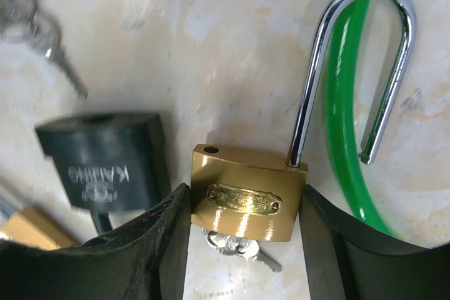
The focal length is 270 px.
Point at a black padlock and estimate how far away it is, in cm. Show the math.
Pixel: (104, 148)
Edges: (62, 184), (163, 131)
Size in pixels = sqrt((163 - 62)^2 + (184 - 131)^2) = 114 px
Real size: about 5.6 cm
Distance = focal length * real size / size in pixels = 270 * 5.6 / 114 = 13.3 cm
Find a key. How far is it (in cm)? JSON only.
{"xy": [43, 39], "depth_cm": 13.4}
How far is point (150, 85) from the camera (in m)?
0.14
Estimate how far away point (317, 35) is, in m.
0.12
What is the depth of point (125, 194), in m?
0.13
